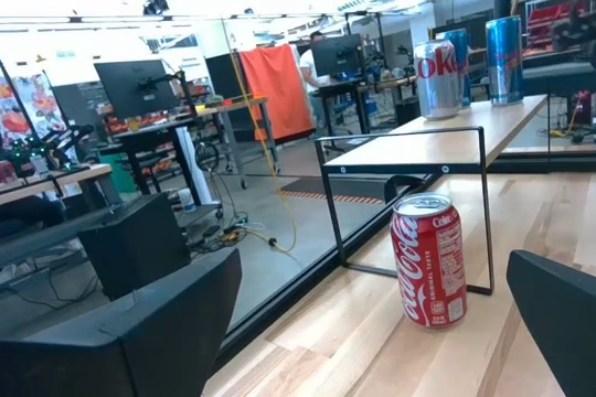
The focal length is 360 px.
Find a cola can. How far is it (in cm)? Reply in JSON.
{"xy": [430, 259], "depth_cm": 31.6}
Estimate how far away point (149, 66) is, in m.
2.906
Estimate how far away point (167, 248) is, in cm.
244.2
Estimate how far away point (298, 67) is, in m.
4.956
